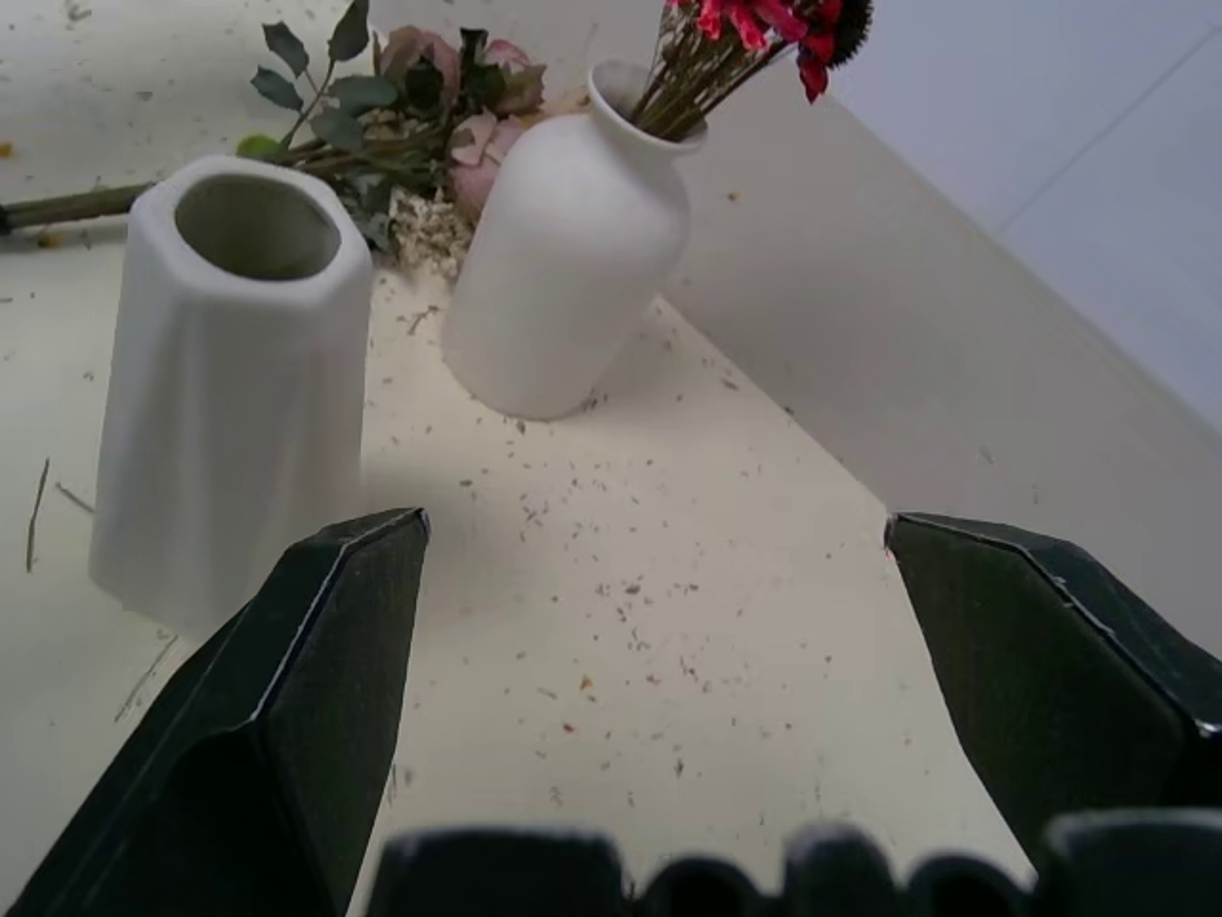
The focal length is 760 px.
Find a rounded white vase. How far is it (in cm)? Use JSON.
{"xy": [583, 230], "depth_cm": 26.1}
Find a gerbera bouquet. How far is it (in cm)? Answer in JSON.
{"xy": [715, 42], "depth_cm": 22.6}
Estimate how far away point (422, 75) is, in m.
0.344
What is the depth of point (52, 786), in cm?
20.0
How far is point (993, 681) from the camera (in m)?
0.081
